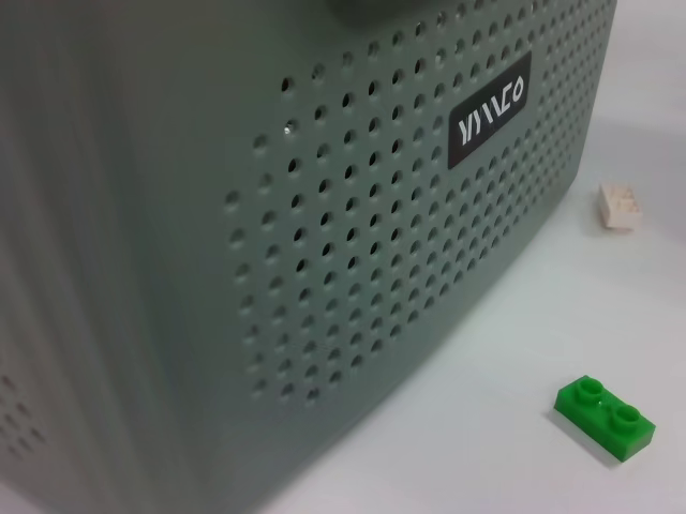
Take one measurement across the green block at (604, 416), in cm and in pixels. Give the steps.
Real size ≈ 1.7 cm
Edges: (589, 435), (618, 399)
Size in the image = √((618 − 589)² + (435 − 399)²) = 46 px
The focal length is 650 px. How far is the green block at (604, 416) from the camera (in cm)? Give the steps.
Distance from the camera = focal length × real size ÷ size in the image = 650 × 1.7 ÷ 46 = 24.0 cm
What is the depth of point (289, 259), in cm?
17.4
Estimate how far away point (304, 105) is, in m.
0.16
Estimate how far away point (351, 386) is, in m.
0.22
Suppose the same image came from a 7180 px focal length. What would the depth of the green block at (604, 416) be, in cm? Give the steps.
Distance from the camera = focal length × real size ÷ size in the image = 7180 × 1.7 ÷ 46 = 265.3 cm
